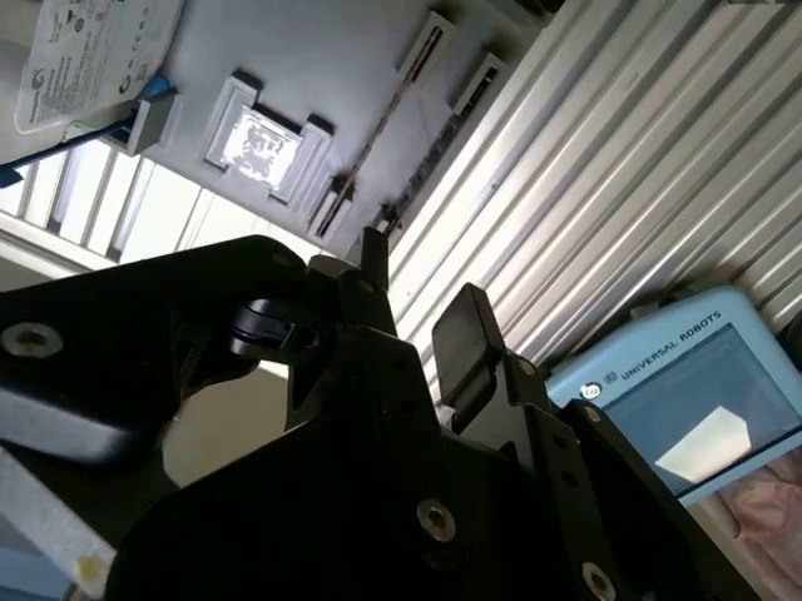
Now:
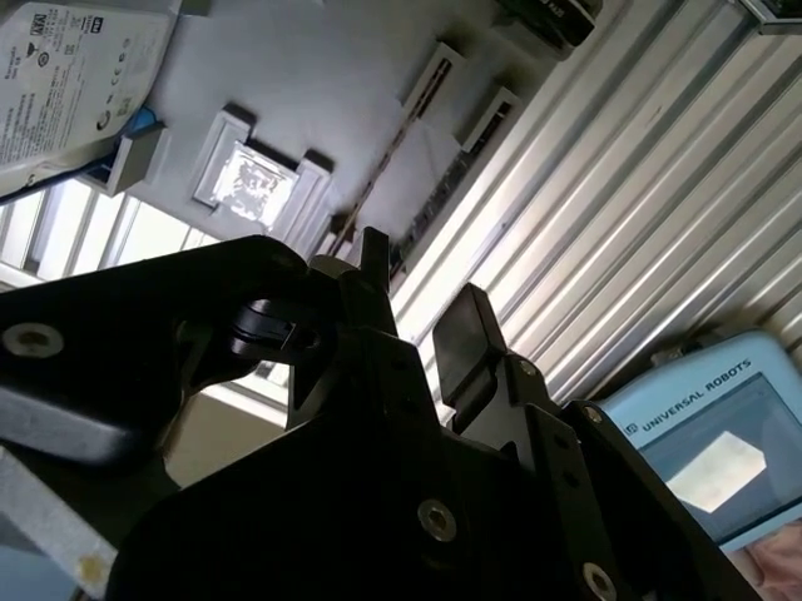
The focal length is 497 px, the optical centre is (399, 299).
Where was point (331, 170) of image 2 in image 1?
[332, 133]
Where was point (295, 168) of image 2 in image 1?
[298, 131]
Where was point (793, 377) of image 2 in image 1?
[761, 329]
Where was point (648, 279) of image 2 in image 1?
[628, 238]
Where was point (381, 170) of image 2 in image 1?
[378, 133]
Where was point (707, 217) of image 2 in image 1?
[682, 178]
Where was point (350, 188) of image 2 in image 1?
[349, 151]
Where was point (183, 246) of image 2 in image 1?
[194, 208]
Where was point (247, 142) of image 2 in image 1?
[254, 106]
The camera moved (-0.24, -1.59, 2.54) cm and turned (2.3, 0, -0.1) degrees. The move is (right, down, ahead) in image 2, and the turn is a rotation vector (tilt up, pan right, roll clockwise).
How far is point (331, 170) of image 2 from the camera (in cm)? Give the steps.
Same point in image 1: (332, 133)
Lens distortion: small
Without the rotation = (332, 133) rotated by (-2.3, 0, 0.1) degrees = (333, 155)
Parallax in y = 155 - 170 = -15 px
Pixels from centre = 155 - 299 = -144 px
Depth = (focal length * move down - pixels from centre * move ahead) / parallax = (497 * (-1.59) - (-144) * 2.54) / (-15) = (-790.23 - (-365.76)) / (-15) = -424.47 / (-15) = 28.3 cm
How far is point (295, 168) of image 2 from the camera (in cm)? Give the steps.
Same point in image 1: (298, 131)
Lens distortion: small
Without the rotation = (298, 131) rotated by (-2.3, 0, 0.1) degrees = (300, 153)
Parallax in y = 153 - 168 = -15 px
Pixels from centre = 153 - 299 = -146 px
Depth = (focal length * move down - pixels from centre * move ahead) / parallax = (497 * (-1.59) - (-146) * 2.54) / (-15) = (-790.23 - (-370.84)) / (-15) = -419.39 / (-15) = 28.0 cm
